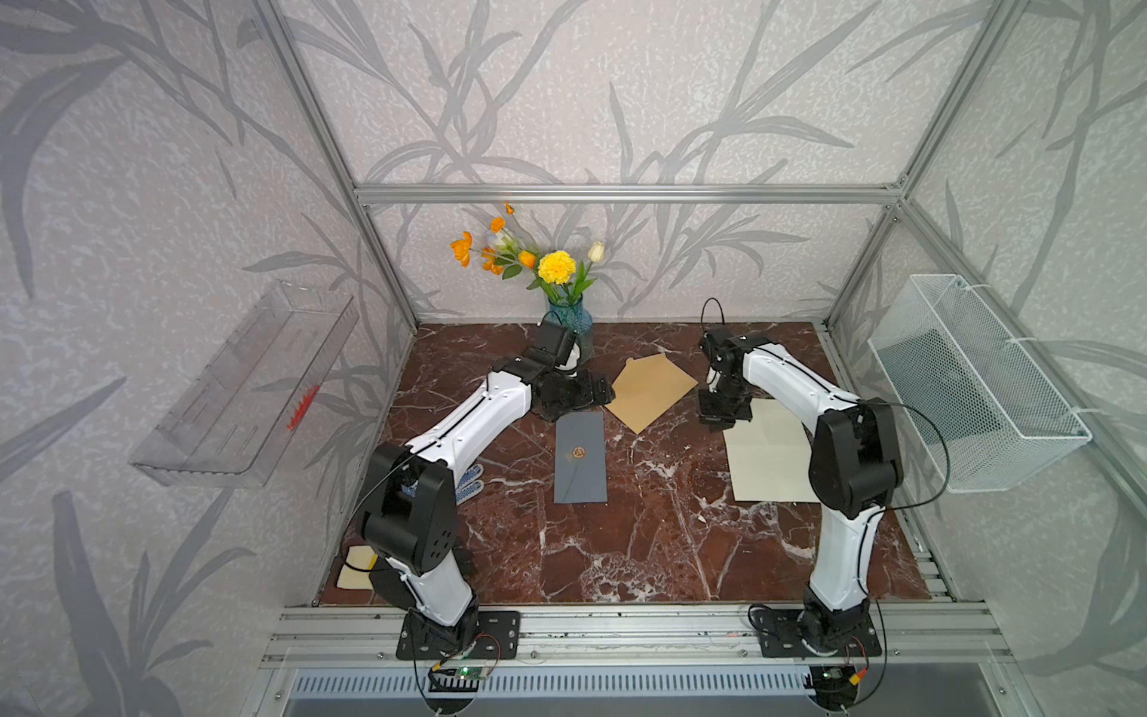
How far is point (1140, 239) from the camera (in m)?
0.56
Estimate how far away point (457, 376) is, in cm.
112.0
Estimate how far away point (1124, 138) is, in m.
0.58
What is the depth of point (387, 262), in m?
1.08
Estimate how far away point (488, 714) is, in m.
0.69
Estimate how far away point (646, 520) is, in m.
0.88
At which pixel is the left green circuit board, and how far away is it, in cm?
(478, 674), 70.9 cm
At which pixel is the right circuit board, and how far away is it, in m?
(834, 689), 0.702 m
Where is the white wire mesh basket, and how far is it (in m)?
(1002, 429), 0.607 m
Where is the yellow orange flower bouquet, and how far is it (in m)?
(504, 250), 1.029 m
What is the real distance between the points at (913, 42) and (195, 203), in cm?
117.7
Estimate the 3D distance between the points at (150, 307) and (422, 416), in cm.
55.2
